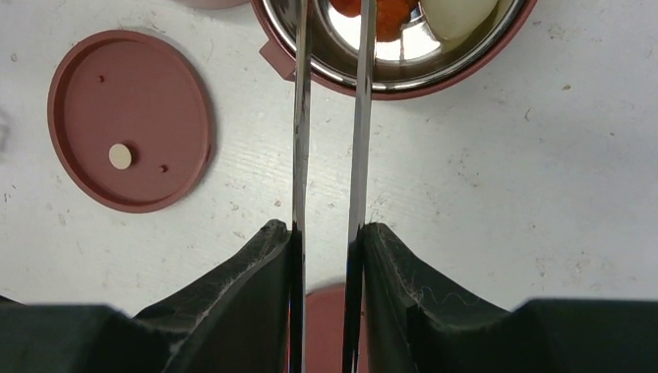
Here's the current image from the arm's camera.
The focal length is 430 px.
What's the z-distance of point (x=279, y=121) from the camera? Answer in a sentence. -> The depth of point (x=279, y=121) is 32.3 cm.
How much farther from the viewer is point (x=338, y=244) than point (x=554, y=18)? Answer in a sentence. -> Seen from the camera, point (x=338, y=244) lies further off than point (x=554, y=18) by about 7.2 cm.
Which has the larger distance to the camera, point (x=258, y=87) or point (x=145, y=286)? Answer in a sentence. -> Depth comparison of point (x=258, y=87) and point (x=145, y=286): the farther is point (x=145, y=286).
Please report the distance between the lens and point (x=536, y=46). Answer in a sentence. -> From where the picture was taken, point (x=536, y=46) is about 27.2 cm away.
